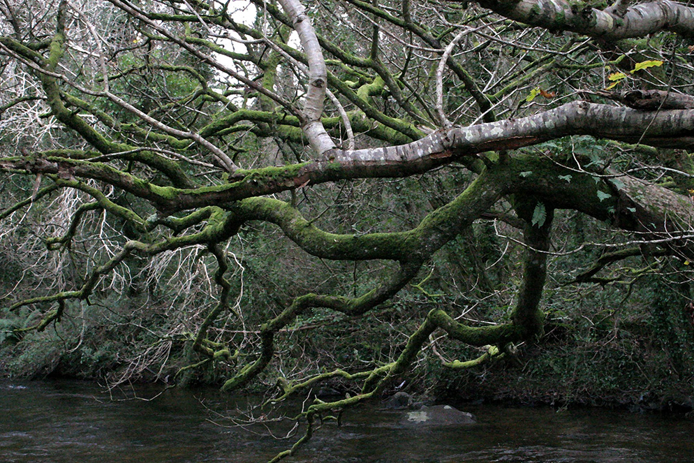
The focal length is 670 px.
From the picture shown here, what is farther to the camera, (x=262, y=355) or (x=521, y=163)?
(x=262, y=355)

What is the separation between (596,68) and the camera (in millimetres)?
8109

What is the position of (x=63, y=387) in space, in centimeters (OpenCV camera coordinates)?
(-736, 405, 1728)

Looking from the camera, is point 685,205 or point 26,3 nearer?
point 685,205

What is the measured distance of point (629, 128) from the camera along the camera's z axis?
4.09 meters

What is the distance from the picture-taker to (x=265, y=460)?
9.91 meters

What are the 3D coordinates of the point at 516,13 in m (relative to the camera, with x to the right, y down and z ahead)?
(0.78, -1.00, 3.05)

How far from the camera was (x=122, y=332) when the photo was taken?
59.2ft

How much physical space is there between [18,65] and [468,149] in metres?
8.36

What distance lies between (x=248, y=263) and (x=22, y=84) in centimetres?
614

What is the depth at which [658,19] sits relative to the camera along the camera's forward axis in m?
3.22

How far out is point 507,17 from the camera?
10.2ft

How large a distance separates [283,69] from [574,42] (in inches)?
287

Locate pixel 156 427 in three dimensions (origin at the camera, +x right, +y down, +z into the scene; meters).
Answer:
(-3.47, 3.58, 12.13)

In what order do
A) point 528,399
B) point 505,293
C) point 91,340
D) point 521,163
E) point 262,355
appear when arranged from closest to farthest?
point 521,163 < point 262,355 < point 505,293 < point 528,399 < point 91,340

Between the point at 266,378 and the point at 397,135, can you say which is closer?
the point at 397,135

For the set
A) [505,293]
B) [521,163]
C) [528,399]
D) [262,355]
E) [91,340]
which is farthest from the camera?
[91,340]

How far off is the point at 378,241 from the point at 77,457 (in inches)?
283

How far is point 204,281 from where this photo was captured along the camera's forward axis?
12735 mm

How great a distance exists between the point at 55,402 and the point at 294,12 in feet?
45.6

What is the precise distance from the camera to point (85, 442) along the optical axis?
11.1 m

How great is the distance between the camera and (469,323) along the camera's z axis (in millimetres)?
13088

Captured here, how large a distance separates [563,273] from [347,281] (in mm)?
4711
